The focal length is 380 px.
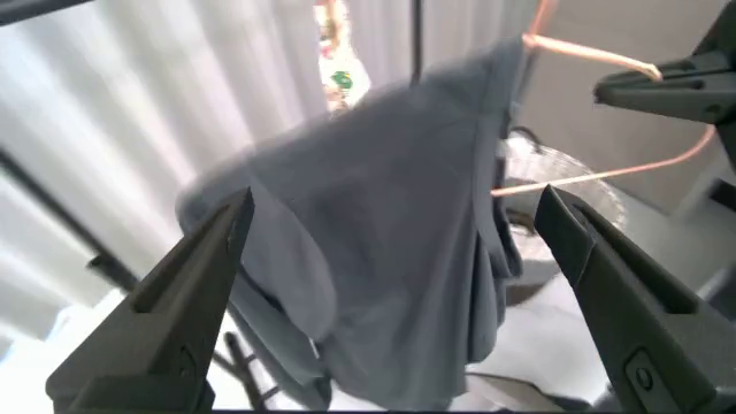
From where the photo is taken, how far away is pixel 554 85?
1.611m

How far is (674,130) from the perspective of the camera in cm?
126.7

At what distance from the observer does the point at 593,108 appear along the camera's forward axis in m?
1.504

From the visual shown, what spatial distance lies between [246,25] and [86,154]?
618mm

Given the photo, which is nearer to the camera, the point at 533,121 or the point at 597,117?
the point at 597,117

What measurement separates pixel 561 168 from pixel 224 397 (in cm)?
124.1

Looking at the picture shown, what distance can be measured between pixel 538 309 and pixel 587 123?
845mm

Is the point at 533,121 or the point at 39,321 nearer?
the point at 39,321

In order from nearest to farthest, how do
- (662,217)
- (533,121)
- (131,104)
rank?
(131,104) → (662,217) → (533,121)

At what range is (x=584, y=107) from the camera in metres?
1.534

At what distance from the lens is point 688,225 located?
1.367 metres

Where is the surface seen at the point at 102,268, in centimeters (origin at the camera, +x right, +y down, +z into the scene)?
(-45.7, 10.1, 63.8)

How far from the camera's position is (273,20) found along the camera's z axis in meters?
1.125

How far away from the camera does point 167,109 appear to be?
1.130m

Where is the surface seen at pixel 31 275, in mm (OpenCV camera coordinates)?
(-1113, 216, 1221)

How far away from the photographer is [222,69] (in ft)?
3.750

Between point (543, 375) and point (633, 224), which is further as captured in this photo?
point (633, 224)

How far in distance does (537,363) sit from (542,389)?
0.072 meters

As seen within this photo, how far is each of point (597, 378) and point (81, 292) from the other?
1.758 metres

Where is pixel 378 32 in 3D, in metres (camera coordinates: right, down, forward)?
(0.046, -0.649, 1.356)

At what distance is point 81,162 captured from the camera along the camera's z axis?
3.665 feet

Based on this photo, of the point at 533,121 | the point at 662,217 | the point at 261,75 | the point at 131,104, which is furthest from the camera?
the point at 533,121

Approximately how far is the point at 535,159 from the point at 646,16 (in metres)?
0.649
